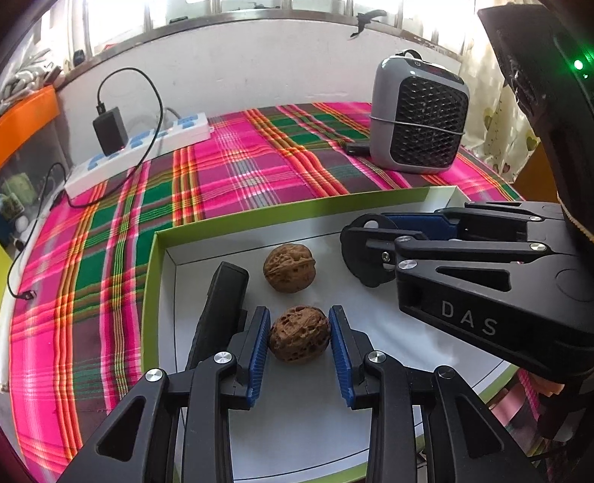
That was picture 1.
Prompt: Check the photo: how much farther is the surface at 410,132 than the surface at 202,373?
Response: 13 centimetres

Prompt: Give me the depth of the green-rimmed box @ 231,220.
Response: 14 centimetres

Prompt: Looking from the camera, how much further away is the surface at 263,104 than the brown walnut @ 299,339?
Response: 34 centimetres

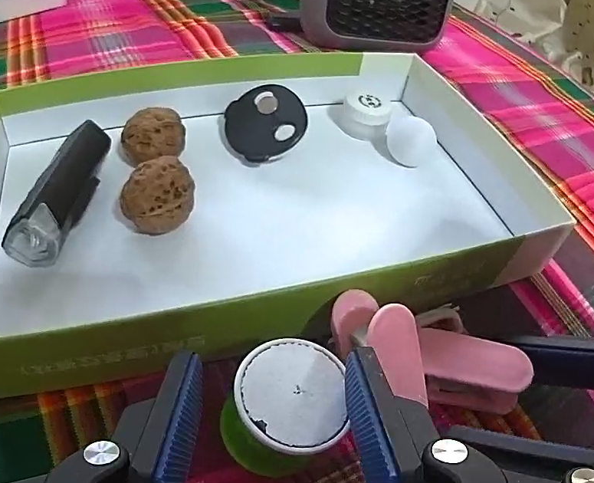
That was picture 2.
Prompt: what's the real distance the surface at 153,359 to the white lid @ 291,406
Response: 5 centimetres

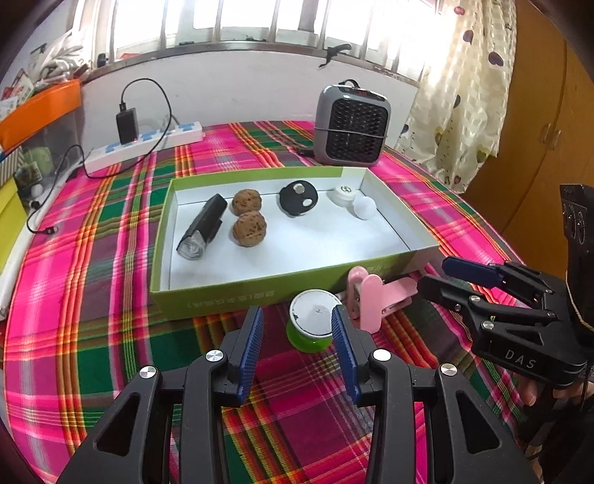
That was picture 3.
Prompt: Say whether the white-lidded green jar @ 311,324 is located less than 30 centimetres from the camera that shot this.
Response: yes

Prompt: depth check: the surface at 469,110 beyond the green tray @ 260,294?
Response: yes

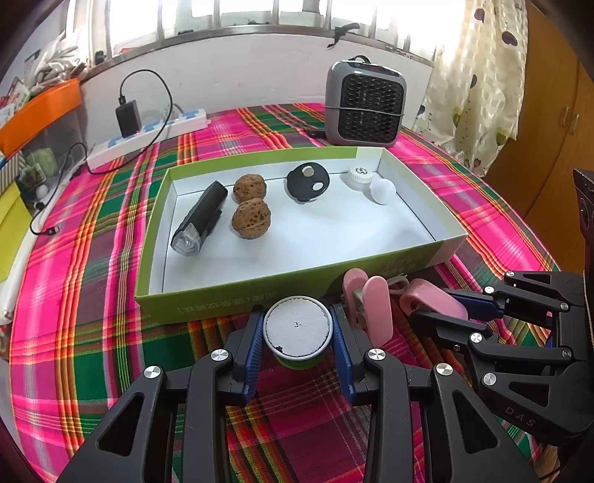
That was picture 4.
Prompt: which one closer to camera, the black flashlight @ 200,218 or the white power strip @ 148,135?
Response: the black flashlight

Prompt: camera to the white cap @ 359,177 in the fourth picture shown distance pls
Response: 22 centimetres

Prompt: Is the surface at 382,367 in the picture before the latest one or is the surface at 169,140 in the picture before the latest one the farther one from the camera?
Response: the surface at 169,140 in the picture before the latest one

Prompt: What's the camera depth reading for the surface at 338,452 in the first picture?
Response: 8 centimetres

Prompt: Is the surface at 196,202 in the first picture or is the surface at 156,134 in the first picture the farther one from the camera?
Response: the surface at 156,134 in the first picture

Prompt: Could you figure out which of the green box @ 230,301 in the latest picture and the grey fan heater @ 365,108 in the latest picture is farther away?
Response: the grey fan heater

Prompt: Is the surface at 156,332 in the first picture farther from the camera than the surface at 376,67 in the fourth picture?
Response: no

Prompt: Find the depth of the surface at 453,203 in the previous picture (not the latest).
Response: 34 centimetres

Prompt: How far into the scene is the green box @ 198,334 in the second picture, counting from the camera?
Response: 14 centimetres

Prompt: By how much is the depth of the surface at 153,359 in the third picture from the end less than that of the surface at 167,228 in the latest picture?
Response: 3 centimetres

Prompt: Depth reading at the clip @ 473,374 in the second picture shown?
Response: 14 centimetres

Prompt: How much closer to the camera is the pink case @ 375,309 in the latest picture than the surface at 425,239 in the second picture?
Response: 10 centimetres

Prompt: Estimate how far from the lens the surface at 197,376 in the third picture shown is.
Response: 6 centimetres

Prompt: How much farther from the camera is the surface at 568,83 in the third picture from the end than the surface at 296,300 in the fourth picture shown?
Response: 28 centimetres

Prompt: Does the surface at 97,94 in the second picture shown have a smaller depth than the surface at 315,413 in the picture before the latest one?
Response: no

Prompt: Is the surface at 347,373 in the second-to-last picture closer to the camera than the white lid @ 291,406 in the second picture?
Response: yes

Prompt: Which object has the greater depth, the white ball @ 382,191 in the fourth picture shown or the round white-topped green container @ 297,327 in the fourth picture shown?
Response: the white ball

